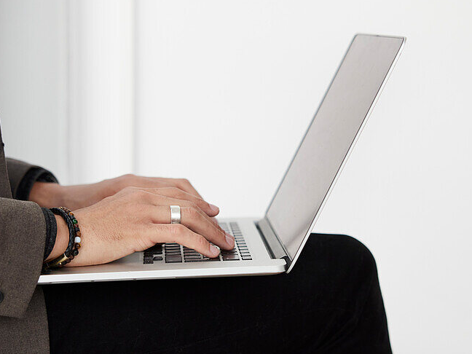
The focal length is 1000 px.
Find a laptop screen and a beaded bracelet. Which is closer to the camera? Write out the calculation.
Laptop screen: pixel (331, 138), depth ≈ 102.8 cm
Beaded bracelet: pixel (72, 239), depth ≈ 86.2 cm
Compare the depths: 86.2 < 102.8
Closer: beaded bracelet
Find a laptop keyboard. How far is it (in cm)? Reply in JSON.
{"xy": [194, 256], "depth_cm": 95.2}
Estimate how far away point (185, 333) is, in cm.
89.5
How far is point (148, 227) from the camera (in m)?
0.894
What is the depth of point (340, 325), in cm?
97.1
